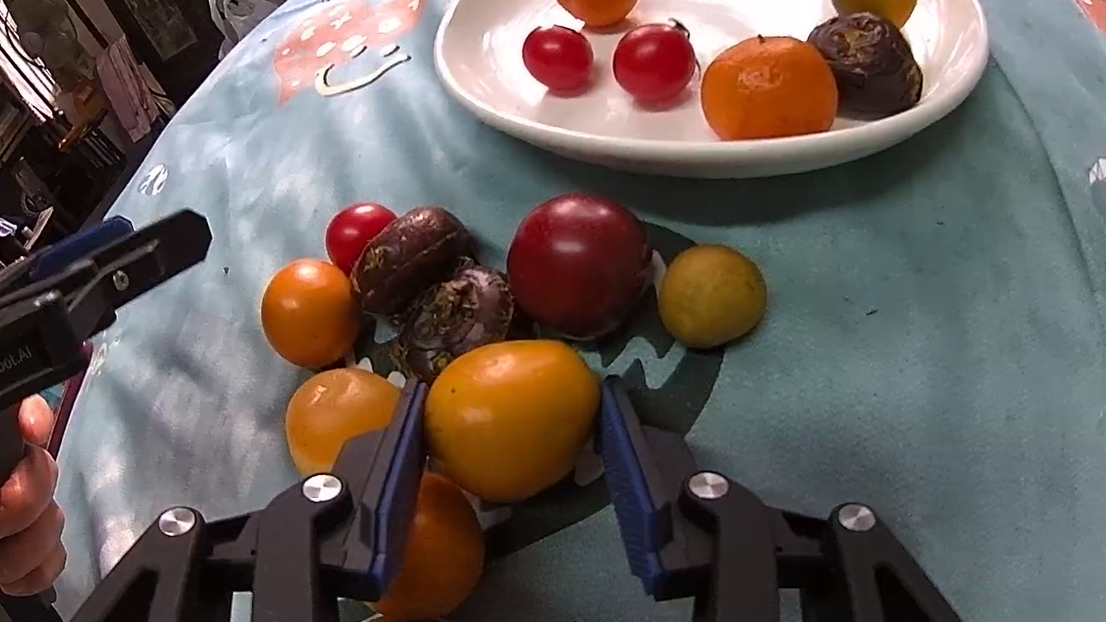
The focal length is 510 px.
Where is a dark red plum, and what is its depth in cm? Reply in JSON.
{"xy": [577, 260], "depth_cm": 12.4}
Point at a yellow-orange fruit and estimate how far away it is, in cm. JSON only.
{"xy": [511, 417], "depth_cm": 10.4}
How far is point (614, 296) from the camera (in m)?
0.13
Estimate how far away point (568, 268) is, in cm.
12.5
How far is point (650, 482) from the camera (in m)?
0.08
